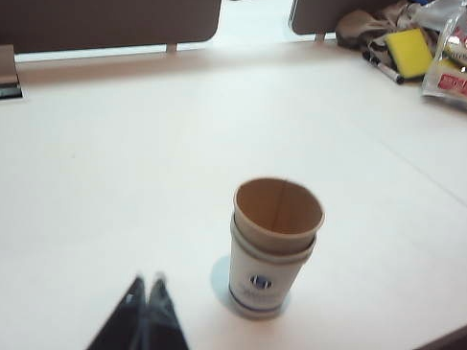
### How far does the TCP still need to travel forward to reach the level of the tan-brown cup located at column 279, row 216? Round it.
Still 25 cm.

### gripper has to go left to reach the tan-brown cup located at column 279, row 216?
nope

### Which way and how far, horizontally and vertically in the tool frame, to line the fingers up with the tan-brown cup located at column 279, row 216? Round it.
Move the gripper 9 cm to the right and 20 cm down.

